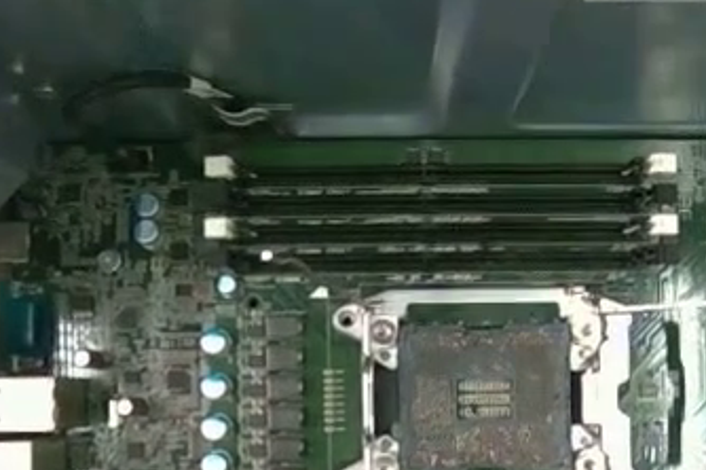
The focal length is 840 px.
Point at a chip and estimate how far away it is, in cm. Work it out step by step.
Position in the image: (482, 390)
Edges: (400, 399), (569, 399)
Apparent span = 569 − 400 = 169 px
Actual span ≈ 5.8 cm
Distance from the camera = focal length × actual span ÷ apparent span = 840 × 5.8 ÷ 169 = 28.8 cm
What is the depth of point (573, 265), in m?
0.29
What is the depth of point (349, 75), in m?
0.24
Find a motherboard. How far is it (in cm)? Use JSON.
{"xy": [326, 358], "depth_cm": 29.0}
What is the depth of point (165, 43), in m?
0.21
